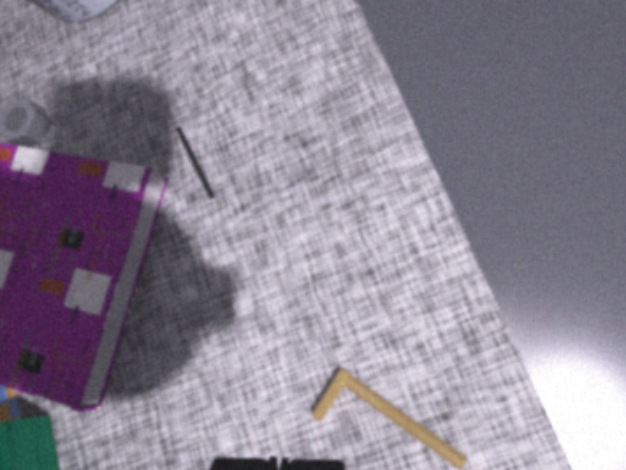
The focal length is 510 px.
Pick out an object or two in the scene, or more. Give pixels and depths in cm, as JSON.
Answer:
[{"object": "hex key", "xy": [389, 412], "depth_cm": 22.4}, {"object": "book", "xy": [14, 261], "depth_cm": 28.8}, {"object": "nut", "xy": [16, 117], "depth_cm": 33.0}]

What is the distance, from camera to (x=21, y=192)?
29.9cm

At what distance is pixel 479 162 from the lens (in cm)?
114.7

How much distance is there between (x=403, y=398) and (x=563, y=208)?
986 mm

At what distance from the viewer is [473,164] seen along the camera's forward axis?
3.771 ft

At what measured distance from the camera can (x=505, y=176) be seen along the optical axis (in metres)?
1.122

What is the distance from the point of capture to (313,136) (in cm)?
27.3

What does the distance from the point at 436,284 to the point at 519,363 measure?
0.050 m

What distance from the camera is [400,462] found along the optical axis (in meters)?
0.223

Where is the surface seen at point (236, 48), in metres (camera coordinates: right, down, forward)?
(-0.044, -0.109, 0.302)

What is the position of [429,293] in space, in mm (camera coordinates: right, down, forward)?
(55, 27, 237)

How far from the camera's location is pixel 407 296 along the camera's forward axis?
23.9cm

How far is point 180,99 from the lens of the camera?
305 mm
